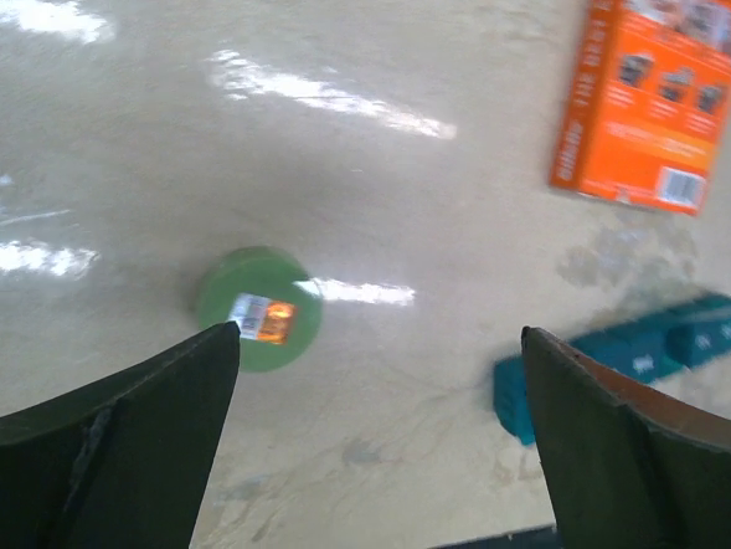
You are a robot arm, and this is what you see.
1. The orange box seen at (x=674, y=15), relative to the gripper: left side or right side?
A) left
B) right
B
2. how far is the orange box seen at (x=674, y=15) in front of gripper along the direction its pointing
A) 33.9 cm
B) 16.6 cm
B
